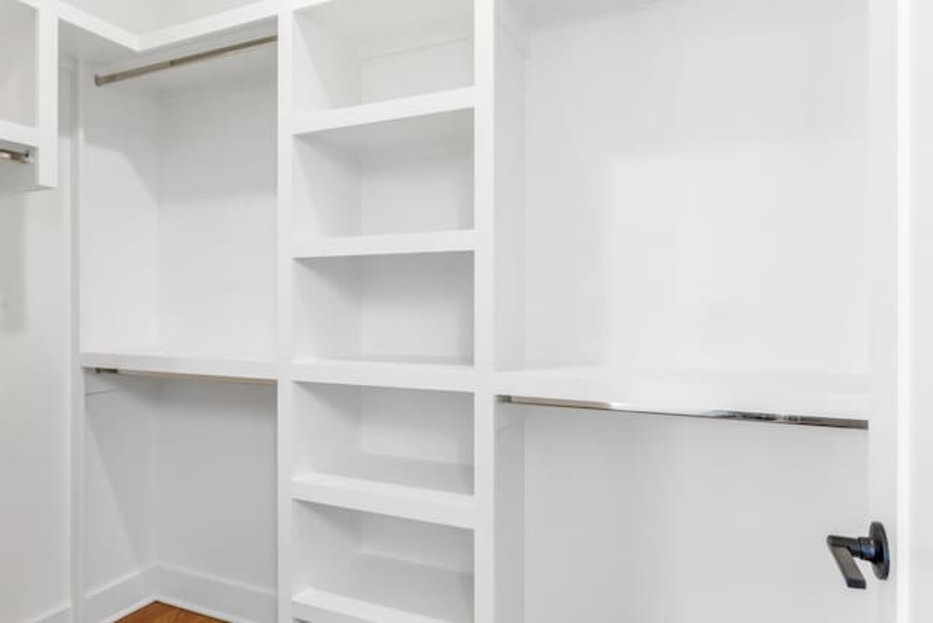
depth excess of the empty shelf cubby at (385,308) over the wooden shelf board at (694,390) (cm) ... 65
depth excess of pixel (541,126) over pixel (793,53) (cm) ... 25
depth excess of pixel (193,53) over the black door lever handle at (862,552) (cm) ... 109
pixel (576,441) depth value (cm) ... 176
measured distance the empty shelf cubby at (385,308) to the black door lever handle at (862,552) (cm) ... 139
